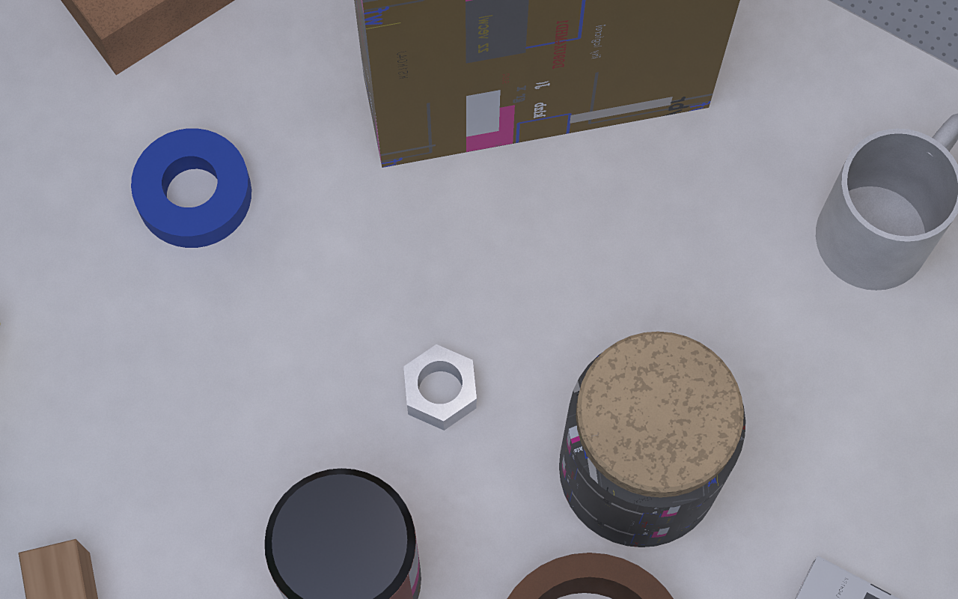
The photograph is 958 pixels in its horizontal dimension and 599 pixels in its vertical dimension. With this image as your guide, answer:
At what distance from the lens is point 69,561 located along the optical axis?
958mm

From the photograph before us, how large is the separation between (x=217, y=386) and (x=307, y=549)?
171 millimetres

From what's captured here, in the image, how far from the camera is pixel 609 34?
96.7 cm

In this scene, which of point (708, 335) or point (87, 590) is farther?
point (708, 335)

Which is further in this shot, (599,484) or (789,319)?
(789,319)

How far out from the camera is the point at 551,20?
0.939 metres

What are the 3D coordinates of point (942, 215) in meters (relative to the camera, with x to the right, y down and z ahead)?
(0.258, -0.047, 1.017)

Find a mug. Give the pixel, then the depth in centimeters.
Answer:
[893, 201], 106.4 centimeters

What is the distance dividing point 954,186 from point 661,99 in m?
0.176

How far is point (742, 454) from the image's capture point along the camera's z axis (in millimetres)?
1019

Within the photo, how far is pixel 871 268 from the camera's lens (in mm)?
1020

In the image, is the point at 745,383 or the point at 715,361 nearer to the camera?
the point at 715,361

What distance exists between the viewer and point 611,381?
901 mm

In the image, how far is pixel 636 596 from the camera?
951mm

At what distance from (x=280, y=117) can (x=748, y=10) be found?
289 mm

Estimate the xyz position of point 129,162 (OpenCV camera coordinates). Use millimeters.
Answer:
(-205, -81, 1074)

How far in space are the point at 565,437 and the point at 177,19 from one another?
1.163 ft

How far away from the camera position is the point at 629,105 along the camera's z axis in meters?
1.060
